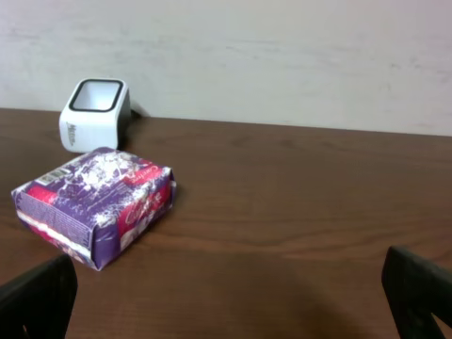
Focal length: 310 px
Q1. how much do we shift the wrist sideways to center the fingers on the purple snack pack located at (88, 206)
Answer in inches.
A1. 4.9 inches left

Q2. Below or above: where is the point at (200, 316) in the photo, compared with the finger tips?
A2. below

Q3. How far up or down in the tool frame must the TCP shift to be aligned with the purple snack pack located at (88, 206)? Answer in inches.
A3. 3.1 inches down

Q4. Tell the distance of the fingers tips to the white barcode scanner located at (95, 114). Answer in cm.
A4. 42.3 centimetres

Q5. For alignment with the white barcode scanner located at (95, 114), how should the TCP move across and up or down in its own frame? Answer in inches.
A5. 7.6 inches left / 1.8 inches down

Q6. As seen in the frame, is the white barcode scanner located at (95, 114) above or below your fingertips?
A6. above

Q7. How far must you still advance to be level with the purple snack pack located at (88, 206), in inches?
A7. 6.7 inches

